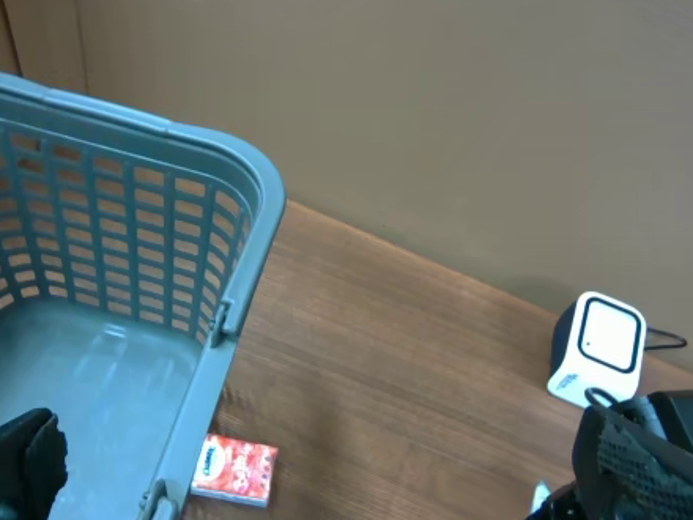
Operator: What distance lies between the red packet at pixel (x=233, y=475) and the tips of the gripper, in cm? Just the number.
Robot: 42.1
